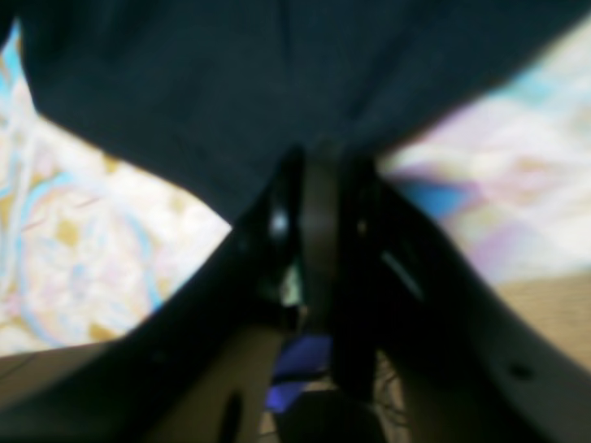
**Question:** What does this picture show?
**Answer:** A blurry close-up shows dark fabric lying over a pale, colourful patterned surface, with dark gripper parts in front near the bottom.

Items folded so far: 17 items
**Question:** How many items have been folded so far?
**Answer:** So far, 17 items have been folded.

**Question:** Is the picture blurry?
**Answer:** Yes, quite blurry.

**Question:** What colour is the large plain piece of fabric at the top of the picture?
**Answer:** It is a very dark colour, close to black or dark navy.

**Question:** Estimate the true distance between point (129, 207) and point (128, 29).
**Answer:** ~0.063 m

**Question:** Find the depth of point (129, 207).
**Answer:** ~0.172 m

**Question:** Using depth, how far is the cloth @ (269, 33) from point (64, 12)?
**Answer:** ~0.079 m

